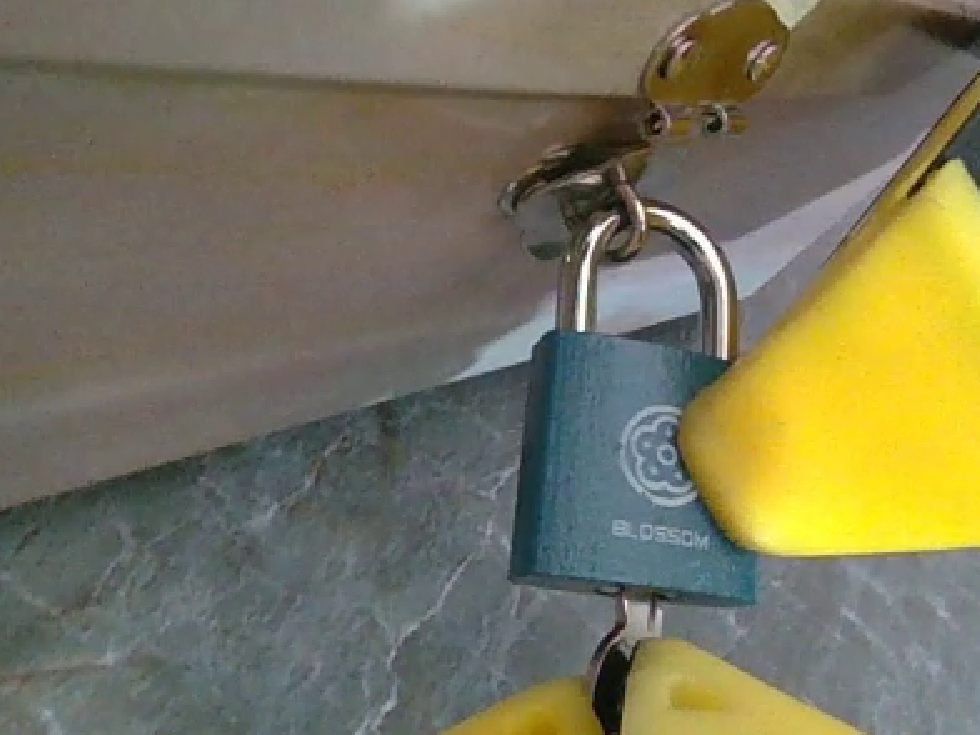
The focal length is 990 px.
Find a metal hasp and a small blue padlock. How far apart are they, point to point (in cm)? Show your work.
Metal hasp: pixel (721, 53), depth ~ 9.6 cm
Small blue padlock: pixel (613, 516), depth ~ 8.8 cm
Offset in the image plane ~ 4.5 cm
Depth offset = 9.6 - 8.8 = 0.8 cm
Distance = sqrt(offset in the image plane**2 + depth offset**2) = sqrt(4.5**2 + 0.8**2) = 4.6 cm
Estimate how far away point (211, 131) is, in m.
0.068
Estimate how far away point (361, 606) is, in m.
0.137
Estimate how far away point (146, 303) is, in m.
0.084
